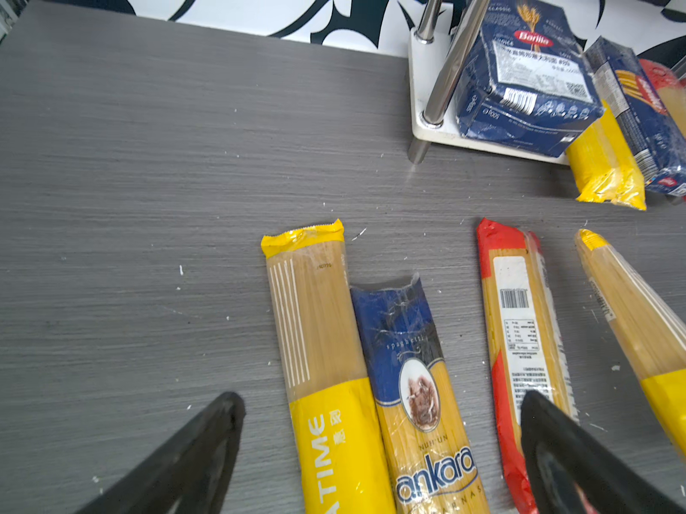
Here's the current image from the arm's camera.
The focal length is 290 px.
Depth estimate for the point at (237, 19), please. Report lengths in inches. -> 18.7 inches.
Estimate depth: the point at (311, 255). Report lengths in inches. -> 11.6 inches.
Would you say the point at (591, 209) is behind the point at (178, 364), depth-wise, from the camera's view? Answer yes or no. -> Yes.
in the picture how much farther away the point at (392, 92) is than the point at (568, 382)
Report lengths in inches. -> 7.1 inches.
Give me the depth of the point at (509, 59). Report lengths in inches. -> 11.7 inches.
